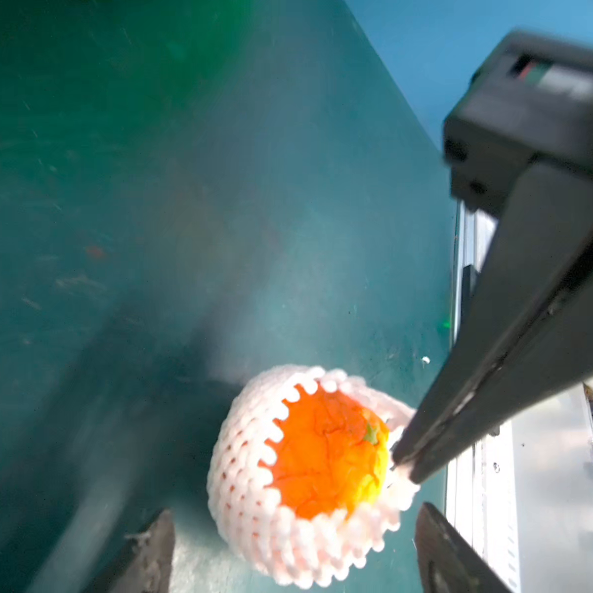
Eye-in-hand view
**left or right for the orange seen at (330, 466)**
right

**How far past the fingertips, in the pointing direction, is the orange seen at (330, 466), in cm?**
approx. 2.1 centimetres

